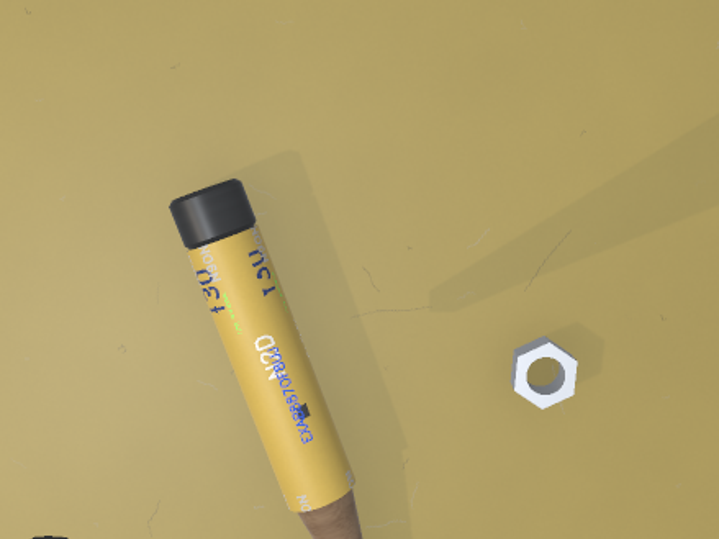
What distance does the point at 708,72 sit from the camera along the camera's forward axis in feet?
0.58

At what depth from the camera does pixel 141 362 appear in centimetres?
19.0

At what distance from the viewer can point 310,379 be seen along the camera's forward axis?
0.18 metres

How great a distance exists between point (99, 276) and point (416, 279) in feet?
0.23

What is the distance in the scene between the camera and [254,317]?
17.2 cm

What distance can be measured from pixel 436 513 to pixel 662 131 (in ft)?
0.32

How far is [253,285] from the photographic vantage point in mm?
172

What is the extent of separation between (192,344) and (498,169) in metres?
0.08

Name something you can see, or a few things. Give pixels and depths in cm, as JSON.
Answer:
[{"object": "marker", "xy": [271, 364], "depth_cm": 17.3}, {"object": "nut", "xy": [549, 390], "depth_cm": 18.3}]

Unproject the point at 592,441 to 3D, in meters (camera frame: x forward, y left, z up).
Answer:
(0.188, -0.052, -0.039)

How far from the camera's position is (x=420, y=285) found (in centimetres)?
18.5

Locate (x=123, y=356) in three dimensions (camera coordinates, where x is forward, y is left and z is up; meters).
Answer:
(0.190, 0.052, -0.019)

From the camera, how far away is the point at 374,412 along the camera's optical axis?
189 millimetres

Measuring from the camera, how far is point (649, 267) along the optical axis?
0.18 m

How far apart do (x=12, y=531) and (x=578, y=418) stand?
130mm
